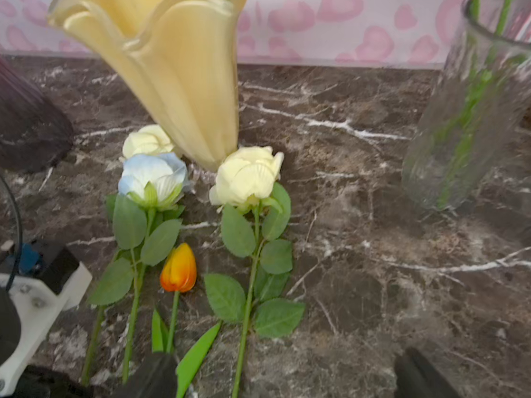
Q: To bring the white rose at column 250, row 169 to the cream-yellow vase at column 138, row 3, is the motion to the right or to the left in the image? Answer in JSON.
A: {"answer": "left"}
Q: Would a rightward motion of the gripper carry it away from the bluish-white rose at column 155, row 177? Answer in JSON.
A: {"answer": true}
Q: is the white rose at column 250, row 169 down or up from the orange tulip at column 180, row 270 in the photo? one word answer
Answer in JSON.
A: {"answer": "up"}
